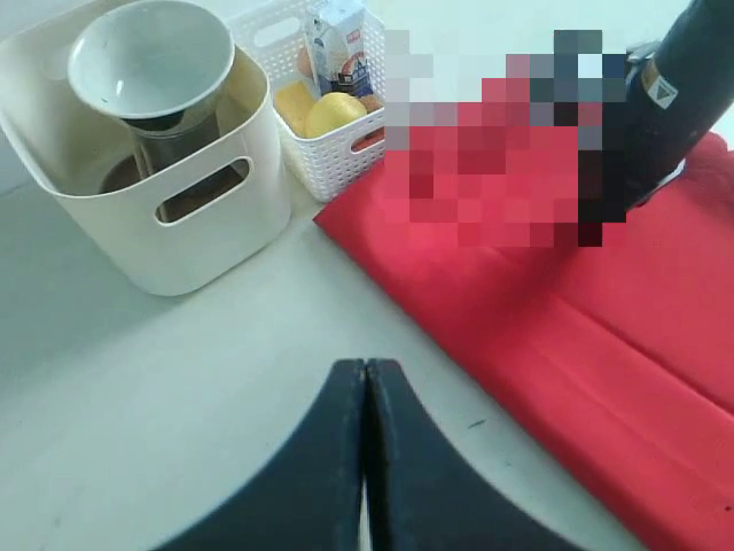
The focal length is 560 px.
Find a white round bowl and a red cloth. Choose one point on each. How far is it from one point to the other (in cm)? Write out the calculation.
White round bowl: pixel (151, 57), depth ~ 48.8 cm
Red cloth: pixel (602, 344), depth ~ 42.3 cm
Gap across the image ~ 43.0 cm
Depth gap = 48.8 - 42.3 = 6.5 cm
Total distance = sqrt(gap across the image**2 + depth gap**2) = sqrt(43.0**2 + 6.5**2) = 43.5 cm
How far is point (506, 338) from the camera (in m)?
0.43
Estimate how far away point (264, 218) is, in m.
0.48
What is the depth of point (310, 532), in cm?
6.1
